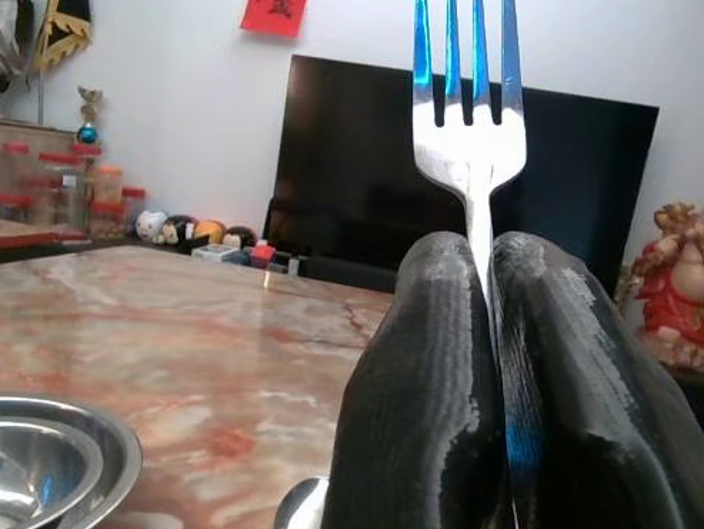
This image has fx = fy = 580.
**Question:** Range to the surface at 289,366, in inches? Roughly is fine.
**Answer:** 24 inches

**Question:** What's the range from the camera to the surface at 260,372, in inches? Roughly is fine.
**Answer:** 23 inches

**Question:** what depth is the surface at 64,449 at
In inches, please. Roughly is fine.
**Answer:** 13 inches

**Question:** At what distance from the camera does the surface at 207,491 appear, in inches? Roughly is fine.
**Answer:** 14 inches

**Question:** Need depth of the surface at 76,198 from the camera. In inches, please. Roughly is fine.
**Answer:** 72 inches

